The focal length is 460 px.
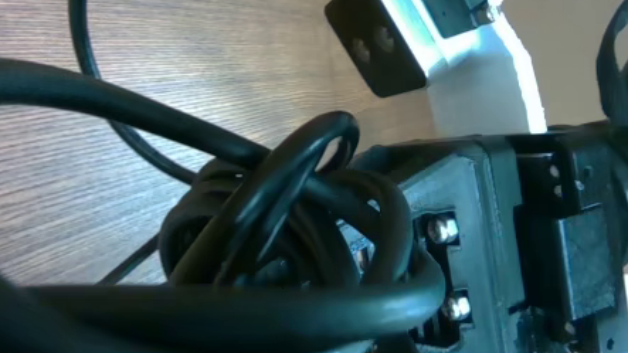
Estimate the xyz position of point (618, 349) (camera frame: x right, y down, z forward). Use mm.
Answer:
(82, 46, 117)

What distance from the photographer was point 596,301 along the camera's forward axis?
11.5 cm

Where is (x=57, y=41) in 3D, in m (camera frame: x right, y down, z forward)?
(-0.133, -0.071, 0.249)

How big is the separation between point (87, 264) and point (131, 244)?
2.7 centimetres

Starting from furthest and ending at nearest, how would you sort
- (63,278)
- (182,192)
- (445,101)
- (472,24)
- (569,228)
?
(182,192), (63,278), (445,101), (472,24), (569,228)

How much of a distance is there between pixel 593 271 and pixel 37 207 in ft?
0.80

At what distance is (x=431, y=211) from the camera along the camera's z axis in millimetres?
117

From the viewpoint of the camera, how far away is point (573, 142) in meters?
0.11

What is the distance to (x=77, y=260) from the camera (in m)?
0.26

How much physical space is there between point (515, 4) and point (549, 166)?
78.8 cm

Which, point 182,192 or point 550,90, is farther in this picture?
point 550,90

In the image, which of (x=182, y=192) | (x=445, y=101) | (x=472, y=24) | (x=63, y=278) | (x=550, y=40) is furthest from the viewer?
(x=550, y=40)

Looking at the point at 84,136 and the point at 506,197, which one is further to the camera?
the point at 84,136

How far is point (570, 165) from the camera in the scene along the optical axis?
0.366 ft

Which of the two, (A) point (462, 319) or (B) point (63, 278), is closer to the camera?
(A) point (462, 319)

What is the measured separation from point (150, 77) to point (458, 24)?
220 millimetres

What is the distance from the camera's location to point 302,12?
1.456ft

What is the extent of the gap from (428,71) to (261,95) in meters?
0.26

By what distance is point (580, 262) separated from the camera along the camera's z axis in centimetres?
11.4

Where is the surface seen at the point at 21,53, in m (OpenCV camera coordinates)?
(-0.142, -0.061, 0.235)

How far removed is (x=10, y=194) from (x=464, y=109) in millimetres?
211

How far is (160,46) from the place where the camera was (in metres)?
0.30

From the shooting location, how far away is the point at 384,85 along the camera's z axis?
16.2 cm
